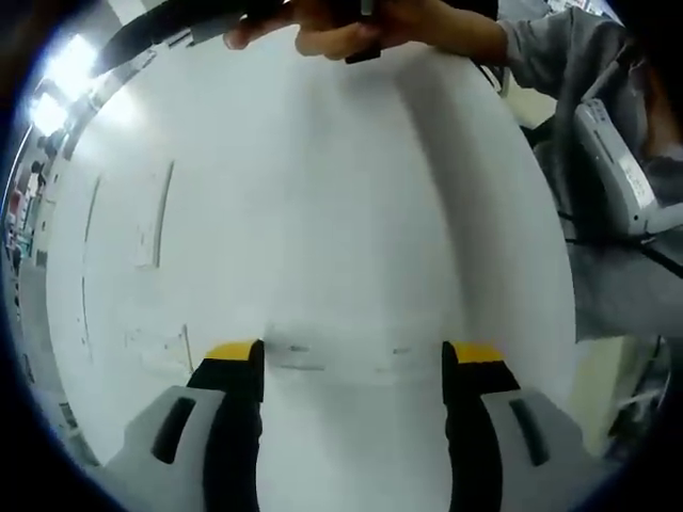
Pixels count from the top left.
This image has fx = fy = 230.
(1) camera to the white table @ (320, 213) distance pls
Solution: 14.4 cm
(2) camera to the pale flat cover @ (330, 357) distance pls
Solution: 12.8 cm
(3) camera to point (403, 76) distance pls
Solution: 17.0 cm
